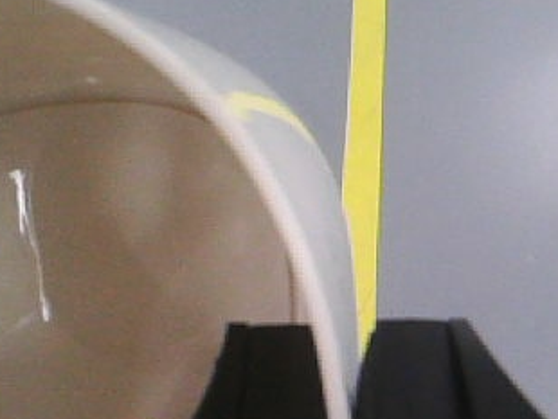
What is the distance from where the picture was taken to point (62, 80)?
6.99 inches

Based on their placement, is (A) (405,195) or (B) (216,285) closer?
(B) (216,285)

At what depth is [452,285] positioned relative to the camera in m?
1.212

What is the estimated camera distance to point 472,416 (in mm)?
93

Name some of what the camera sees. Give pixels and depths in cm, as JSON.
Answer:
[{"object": "white bin", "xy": [42, 283], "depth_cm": 20.8}]

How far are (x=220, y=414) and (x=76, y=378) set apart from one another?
0.116 metres

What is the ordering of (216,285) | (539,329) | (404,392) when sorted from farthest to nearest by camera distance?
(539,329) → (216,285) → (404,392)

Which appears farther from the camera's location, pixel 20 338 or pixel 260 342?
pixel 20 338

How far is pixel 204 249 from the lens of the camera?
201 mm

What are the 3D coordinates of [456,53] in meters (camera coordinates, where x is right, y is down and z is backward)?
(0.292, -0.258, -1.438)

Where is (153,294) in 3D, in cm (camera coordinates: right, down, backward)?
(-2.8, 1.9, -20.6)

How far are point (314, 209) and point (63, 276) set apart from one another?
101mm

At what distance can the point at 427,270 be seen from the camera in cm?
123.0

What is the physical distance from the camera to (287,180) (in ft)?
0.368

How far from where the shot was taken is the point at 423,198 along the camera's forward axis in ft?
4.251

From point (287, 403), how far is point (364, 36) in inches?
55.86

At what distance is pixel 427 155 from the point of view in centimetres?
133.4

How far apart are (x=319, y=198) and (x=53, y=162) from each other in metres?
0.084
